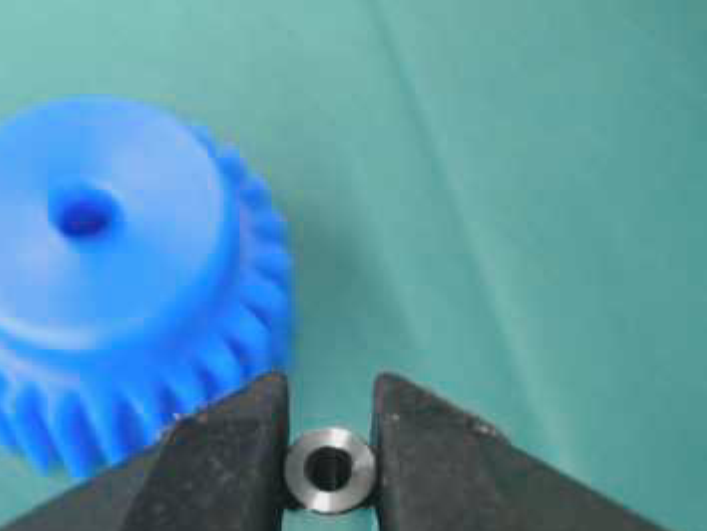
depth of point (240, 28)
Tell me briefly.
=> The range from the camera to point (240, 28) is 34.9 centimetres.
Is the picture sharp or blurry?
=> The picture is rather soft and blurry overall.
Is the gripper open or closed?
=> The gripper looks closed on the small round metallic part between its fingers.
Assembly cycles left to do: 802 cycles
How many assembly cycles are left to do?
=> There are 802 cycles left to do.
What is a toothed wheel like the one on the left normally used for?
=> A gear is normally used to pass turning motion from one part of a machine to another.
